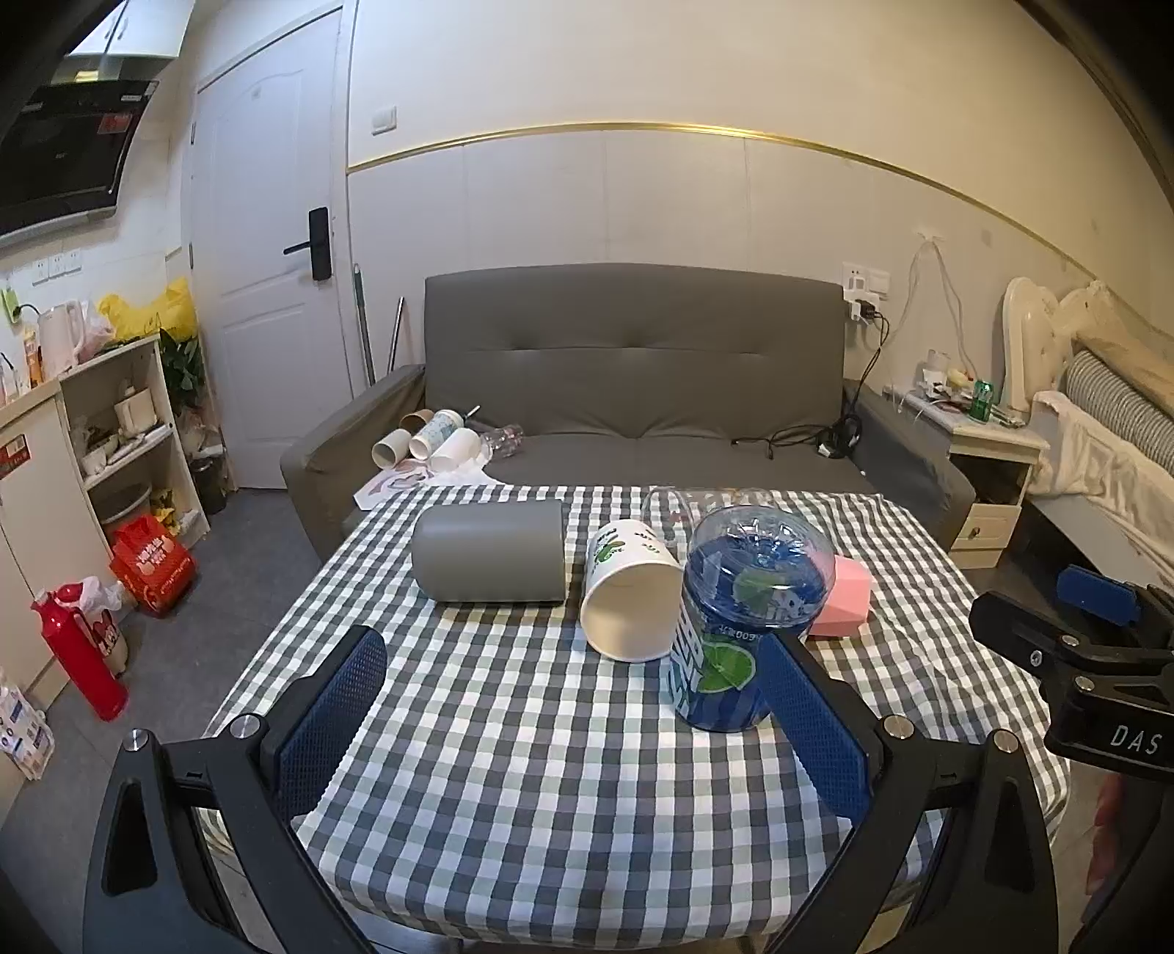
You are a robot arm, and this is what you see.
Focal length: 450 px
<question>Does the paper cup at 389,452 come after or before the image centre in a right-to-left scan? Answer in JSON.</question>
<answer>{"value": "after"}</answer>
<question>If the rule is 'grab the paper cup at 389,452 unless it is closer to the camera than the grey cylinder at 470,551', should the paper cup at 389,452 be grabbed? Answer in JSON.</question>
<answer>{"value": "yes"}</answer>
